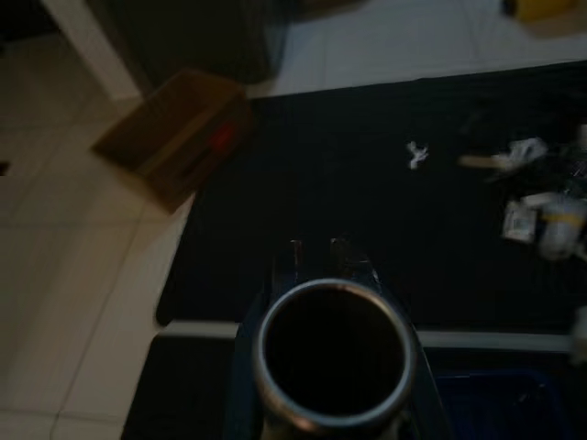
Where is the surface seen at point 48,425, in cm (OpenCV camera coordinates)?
(-61.1, 50.8, 92.2)

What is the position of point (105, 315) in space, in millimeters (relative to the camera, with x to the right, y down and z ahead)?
(-540, 268, 1060)

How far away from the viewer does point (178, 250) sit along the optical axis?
108.1 cm

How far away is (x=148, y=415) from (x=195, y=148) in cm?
73.2

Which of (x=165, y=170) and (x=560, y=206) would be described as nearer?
(x=560, y=206)

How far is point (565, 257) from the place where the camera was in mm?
821

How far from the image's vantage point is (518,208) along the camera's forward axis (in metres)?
0.877

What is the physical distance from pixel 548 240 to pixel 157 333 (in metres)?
0.955

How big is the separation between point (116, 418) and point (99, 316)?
0.974 ft

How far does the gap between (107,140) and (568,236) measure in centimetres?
132.8

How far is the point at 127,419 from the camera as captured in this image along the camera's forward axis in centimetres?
83.1

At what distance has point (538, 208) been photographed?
870 millimetres

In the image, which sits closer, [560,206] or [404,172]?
[560,206]

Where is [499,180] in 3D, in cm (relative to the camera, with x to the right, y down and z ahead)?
(54.2, -11.2, 95.9)

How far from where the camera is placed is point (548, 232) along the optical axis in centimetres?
82.5

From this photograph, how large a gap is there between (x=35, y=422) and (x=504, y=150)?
4.659 feet

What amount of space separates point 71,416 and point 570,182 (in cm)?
135.3

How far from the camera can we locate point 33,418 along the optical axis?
93.8 centimetres

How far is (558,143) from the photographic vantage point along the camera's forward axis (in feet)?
3.152

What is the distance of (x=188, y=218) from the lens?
1.143 metres
